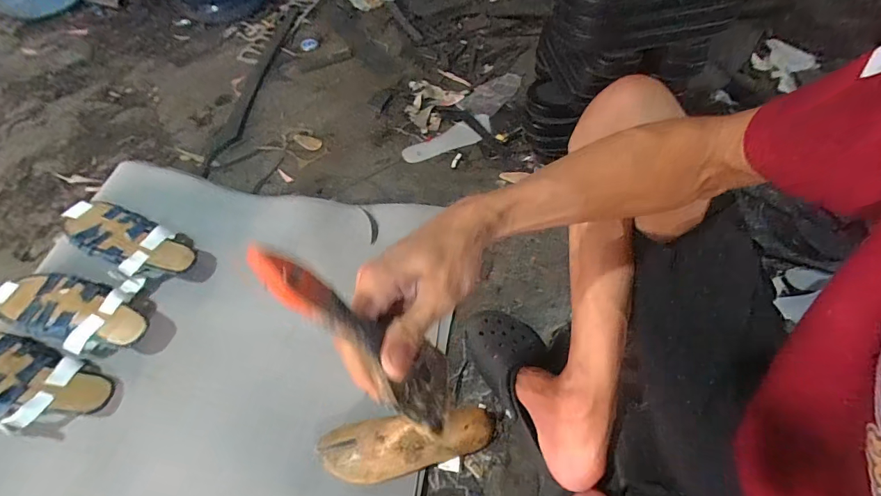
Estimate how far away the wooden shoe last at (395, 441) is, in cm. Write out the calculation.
Edges: (321, 462), (495, 423)
Actual size ≈ 24.2 cm
Size in the image = √((495 - 321)² + (462 - 423)²) = 178 px
Focal length ≈ 410 px
Depth = focal length × actual size / size in the image = 410 × 24.2 / 178 = 55.7 cm
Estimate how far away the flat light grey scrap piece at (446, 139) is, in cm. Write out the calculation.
Edges: (402, 159), (490, 122)
Actual size ≈ 22.2 cm
Size in the image = √((490 - 402)² + (159 - 122)²) = 95 px
Depth = focal length × actual size / size in the image = 410 × 22.2 / 95 = 95.8 cm
